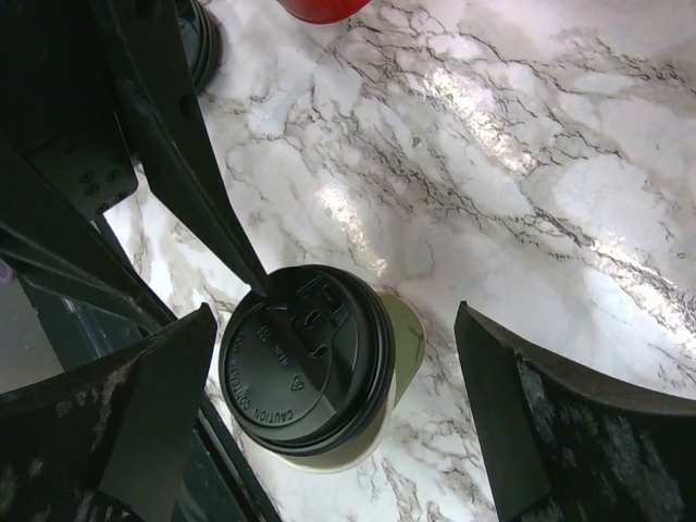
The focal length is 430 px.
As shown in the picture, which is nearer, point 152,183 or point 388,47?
point 152,183

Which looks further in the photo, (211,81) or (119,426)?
(211,81)

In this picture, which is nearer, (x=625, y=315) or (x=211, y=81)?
(x=625, y=315)

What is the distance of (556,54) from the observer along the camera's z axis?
0.813ft

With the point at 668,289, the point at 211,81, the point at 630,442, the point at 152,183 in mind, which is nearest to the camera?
the point at 630,442

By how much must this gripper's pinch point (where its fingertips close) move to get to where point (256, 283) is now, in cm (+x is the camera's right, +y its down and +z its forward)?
(-3.4, -1.1, 3.3)

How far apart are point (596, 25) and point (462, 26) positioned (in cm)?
7.6

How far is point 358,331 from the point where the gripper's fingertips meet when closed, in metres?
0.032

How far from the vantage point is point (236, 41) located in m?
0.345

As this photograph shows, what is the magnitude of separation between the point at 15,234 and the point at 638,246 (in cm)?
28.1

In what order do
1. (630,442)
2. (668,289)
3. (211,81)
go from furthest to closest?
(211,81)
(668,289)
(630,442)

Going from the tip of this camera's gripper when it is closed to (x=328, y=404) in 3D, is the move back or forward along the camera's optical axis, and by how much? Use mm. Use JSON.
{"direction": "forward", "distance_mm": 25}

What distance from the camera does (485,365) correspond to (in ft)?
0.383

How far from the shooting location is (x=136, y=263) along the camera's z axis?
409 millimetres

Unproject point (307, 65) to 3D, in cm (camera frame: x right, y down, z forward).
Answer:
(-3.3, -14.8, 31.9)

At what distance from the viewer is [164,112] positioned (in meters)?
0.143

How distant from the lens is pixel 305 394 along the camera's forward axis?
0.592 ft

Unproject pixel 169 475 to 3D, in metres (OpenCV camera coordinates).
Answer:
(-0.048, 0.056, 0.112)

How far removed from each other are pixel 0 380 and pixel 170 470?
0.566m

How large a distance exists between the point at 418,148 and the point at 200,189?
0.170 metres

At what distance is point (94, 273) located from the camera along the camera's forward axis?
0.455ft

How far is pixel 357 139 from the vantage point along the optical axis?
0.305 m

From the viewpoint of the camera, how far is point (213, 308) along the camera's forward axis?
370 millimetres

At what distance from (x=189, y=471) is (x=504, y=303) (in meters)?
0.324

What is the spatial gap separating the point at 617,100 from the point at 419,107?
0.115 meters

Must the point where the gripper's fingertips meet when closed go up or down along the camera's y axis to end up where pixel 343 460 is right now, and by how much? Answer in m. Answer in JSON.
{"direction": "down", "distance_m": 0.067}

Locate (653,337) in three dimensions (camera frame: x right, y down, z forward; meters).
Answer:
(0.168, 0.041, 0.234)
